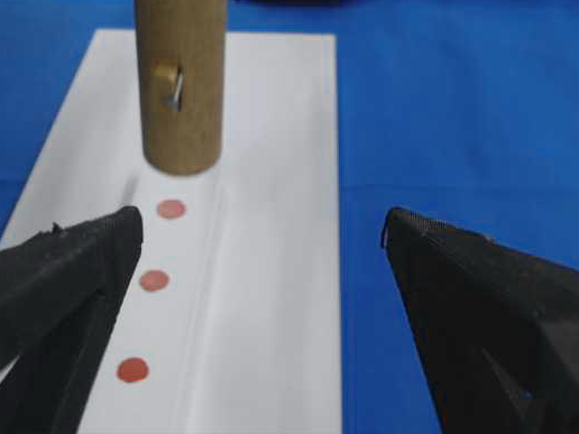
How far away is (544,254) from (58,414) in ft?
1.337

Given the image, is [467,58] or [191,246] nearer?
[191,246]

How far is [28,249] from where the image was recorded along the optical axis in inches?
4.92

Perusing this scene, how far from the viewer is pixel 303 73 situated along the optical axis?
0.611 m

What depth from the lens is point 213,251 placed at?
0.452 metres

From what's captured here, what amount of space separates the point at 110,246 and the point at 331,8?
60.0 cm

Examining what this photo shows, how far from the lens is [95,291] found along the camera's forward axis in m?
0.140

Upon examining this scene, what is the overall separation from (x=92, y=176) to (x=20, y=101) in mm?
126

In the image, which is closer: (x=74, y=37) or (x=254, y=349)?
(x=254, y=349)

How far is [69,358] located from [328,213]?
364 millimetres

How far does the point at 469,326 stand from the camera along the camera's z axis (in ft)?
0.381

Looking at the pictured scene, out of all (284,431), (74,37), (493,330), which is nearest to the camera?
(493,330)

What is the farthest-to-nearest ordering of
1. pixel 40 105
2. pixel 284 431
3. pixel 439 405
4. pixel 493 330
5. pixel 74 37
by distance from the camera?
1. pixel 74 37
2. pixel 40 105
3. pixel 284 431
4. pixel 439 405
5. pixel 493 330

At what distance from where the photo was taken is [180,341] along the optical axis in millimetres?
388

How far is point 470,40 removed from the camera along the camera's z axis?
662 millimetres

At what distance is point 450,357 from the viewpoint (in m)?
0.135

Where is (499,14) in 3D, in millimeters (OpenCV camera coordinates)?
(204, -198, 700)

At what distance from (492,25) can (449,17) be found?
4.0 centimetres

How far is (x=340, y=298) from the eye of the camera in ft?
1.443

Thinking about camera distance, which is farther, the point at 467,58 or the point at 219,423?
the point at 467,58

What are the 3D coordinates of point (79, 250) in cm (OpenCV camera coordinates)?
(-3.8, 0.6, 12.6)

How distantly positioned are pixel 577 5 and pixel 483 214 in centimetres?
33.6

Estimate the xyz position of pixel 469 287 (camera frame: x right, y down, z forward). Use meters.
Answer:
(0.028, 0.011, 0.114)
